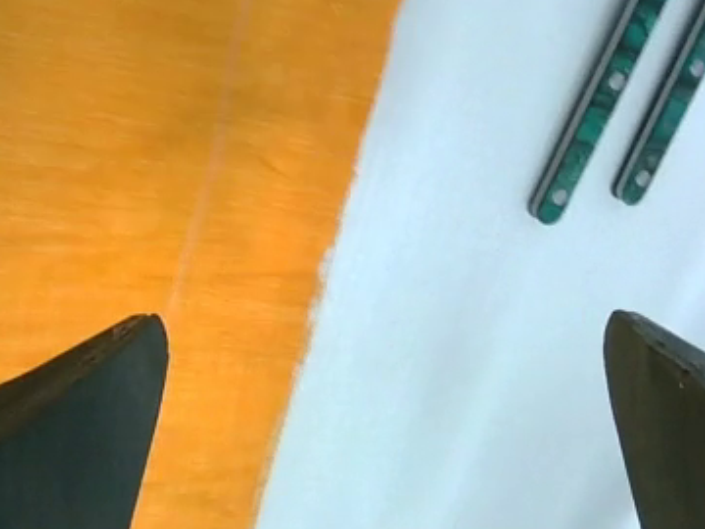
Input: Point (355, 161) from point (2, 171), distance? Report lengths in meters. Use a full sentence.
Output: Point (355, 161) and point (2, 171) sit about 0.102 m from each other.
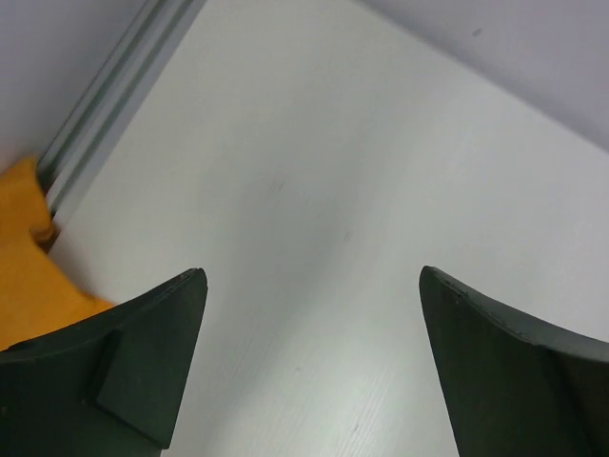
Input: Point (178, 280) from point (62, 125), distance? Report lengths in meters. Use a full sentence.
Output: Point (178, 280) and point (62, 125) sit about 0.366 m from each other.
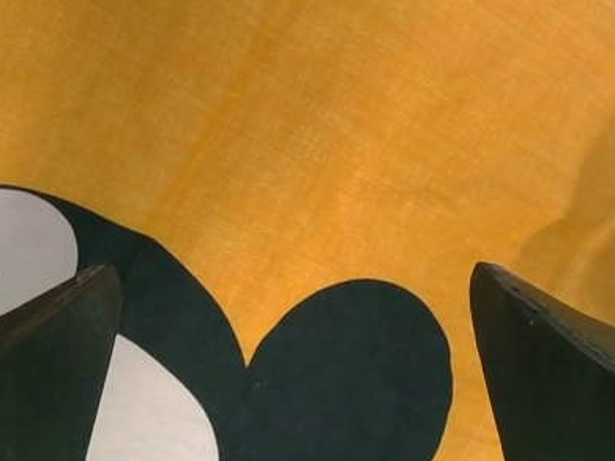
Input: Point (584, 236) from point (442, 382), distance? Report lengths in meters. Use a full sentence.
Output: Point (584, 236) and point (442, 382) sit about 0.121 m from each other.
